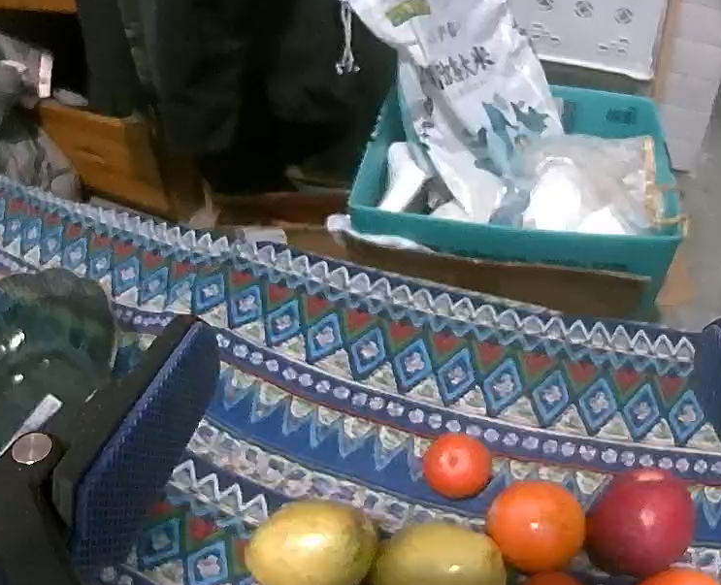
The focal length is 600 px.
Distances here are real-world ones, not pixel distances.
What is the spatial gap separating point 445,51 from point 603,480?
463 millimetres

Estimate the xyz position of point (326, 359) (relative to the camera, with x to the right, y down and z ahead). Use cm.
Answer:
(-2.7, 5.3, 46.7)

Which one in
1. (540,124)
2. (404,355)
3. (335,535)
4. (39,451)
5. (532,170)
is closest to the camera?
(39,451)

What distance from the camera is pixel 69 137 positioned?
1.067 meters

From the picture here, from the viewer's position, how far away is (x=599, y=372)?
1.405 ft

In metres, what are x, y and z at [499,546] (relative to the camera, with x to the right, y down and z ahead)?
(0.075, 0.156, 0.330)

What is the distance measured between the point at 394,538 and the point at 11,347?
36.4cm

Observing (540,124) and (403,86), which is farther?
(540,124)

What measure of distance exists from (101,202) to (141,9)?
58.4 cm

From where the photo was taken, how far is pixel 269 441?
423 mm

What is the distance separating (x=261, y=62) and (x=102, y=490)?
73.8 cm

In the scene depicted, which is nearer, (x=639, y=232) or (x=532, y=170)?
(x=639, y=232)

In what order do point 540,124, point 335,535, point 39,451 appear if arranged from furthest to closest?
point 540,124
point 335,535
point 39,451

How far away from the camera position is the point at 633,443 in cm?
39.8

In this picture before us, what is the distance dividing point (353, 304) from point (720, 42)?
0.912 meters

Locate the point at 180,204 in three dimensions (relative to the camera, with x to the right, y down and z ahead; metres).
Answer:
(-0.344, -0.154, 1.094)

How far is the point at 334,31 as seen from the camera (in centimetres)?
66.7

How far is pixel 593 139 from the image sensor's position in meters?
0.541

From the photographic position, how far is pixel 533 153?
1.956 ft

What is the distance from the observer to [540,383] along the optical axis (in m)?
0.434

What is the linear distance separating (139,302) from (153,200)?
2.010ft

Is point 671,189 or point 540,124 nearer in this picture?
point 671,189

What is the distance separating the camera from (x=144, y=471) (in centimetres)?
9.2
